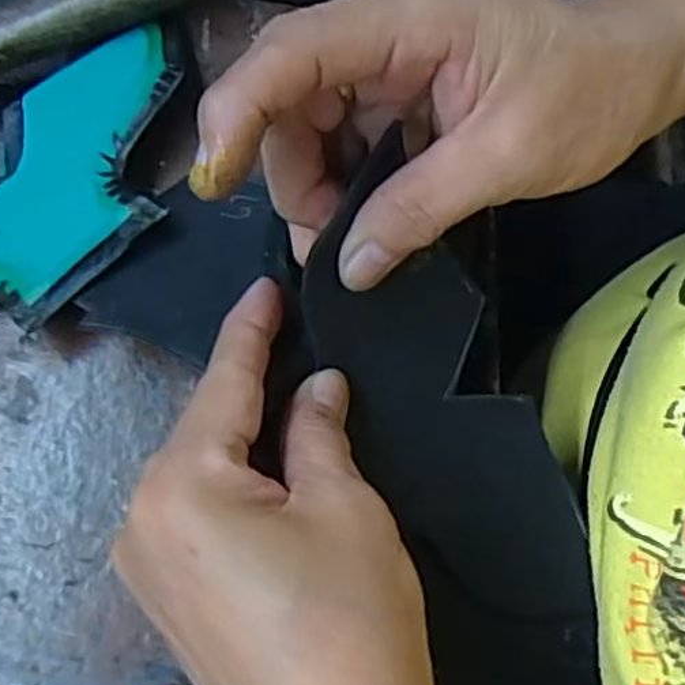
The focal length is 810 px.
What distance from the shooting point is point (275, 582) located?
183 millimetres

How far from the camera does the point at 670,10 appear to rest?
0.241 meters

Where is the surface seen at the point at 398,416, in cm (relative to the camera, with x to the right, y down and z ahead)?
(1.8, 2.4, 26.9)

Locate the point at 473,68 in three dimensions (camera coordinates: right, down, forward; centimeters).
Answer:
(3.4, -7.2, 22.0)

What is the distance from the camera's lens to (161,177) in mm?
313

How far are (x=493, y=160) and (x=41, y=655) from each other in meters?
0.209

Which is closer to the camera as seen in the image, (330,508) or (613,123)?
(330,508)

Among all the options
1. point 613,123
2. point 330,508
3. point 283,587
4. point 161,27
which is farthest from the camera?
point 161,27

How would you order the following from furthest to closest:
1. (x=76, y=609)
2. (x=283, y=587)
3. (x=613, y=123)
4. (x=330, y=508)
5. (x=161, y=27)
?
(x=161, y=27)
(x=76, y=609)
(x=613, y=123)
(x=330, y=508)
(x=283, y=587)

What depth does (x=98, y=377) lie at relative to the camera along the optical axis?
28.8 centimetres

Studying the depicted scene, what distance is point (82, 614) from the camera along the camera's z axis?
26.2 cm

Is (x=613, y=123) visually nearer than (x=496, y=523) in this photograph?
Yes

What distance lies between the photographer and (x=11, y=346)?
290mm

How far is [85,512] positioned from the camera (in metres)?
0.273

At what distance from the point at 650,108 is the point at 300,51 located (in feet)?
0.338

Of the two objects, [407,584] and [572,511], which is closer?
[407,584]

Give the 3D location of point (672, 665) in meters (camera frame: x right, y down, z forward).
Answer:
(0.096, 0.094, 0.237)

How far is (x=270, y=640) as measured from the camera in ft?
0.586

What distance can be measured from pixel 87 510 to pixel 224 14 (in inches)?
7.97

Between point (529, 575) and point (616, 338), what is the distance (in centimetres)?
11.5

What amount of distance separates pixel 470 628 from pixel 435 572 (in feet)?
0.072

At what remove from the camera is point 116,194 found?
28.7 centimetres
